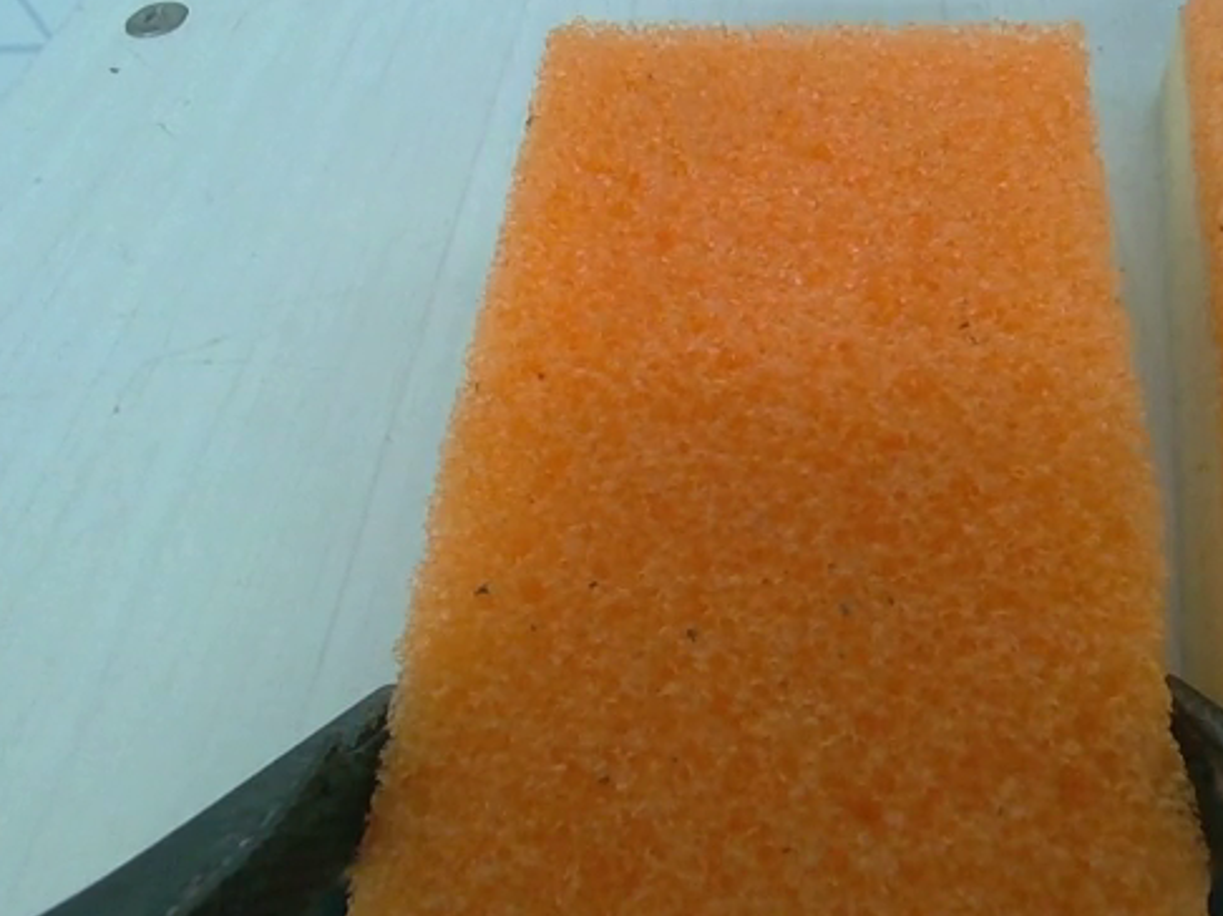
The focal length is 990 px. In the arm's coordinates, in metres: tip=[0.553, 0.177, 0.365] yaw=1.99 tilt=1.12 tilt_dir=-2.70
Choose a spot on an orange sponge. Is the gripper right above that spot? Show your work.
Orange sponge: pixel (788, 625)
Spot straight below the gripper: (778, 733)
Error right in the picture ~ 0.002 m
Error up in the picture ~ 0.005 m
Picture right, in the arm's axes = (cos(yaw), sin(yaw)) = (cos(1.99), sin(1.99)) = (-0.407, 0.913)
Picture up, in the arm's axes = (-sin(yaw), cos(yaw)) = (-0.913, -0.407)
Move = error right * picture right + error up * picture up = 0.002 * (-0.407, 0.913) + 0.005 * (-0.913, -0.407) = (-0.005, 0.000) m
Goal = tip + move = (0.553, 0.177) + (-0.005, 0.000) = (0.548, 0.177) m
Length of the move = sqrt((-0.005)**2 + 0.000**2) = 0.005 m
Lined up (within 0.02 m)? 0.005 < 0.02, so yes
